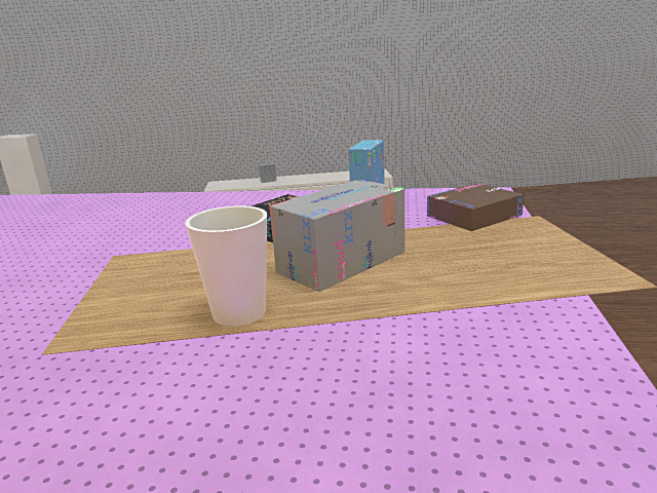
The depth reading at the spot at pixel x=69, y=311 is 46.1 cm.
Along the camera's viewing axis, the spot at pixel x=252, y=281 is 40.6 cm out.
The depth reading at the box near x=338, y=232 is 46.6 cm.
